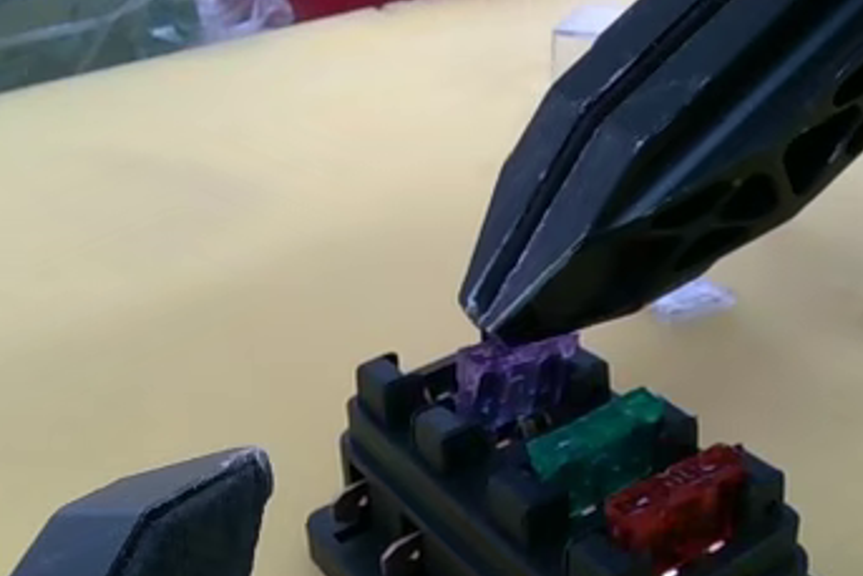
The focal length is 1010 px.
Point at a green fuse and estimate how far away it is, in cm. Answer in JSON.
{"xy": [600, 443], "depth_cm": 12.8}
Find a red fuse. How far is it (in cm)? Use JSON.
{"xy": [680, 506], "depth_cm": 12.2}
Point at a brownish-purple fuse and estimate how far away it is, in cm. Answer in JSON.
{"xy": [527, 381], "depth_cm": 14.2}
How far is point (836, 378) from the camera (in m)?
0.207
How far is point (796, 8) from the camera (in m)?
0.126
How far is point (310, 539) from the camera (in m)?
0.164
